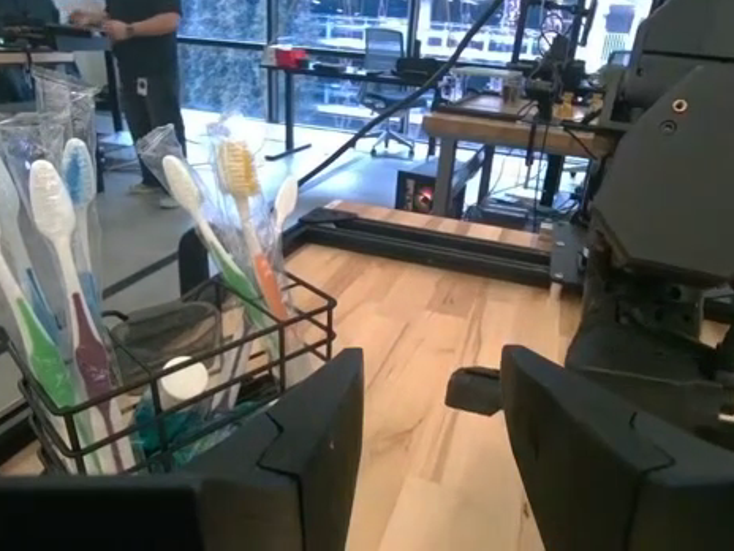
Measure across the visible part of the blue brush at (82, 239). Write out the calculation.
Actual size ≈ 7.6 cm
Edges: (75, 138), (87, 302)
Size in pixels = √((87 − 75)² + (302 − 138)²) = 164 px
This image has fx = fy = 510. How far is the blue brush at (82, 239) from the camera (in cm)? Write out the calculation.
Distance = focal length × actual size / size in pixels = 510 × 7.6 / 164 = 23.6 cm
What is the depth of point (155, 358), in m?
0.267
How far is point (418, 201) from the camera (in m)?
2.518
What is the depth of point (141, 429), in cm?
24.6
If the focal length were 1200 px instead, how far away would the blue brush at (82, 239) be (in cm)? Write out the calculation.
Distance = focal length × actual size / size in pixels = 1200 × 7.6 / 164 = 55.6 cm
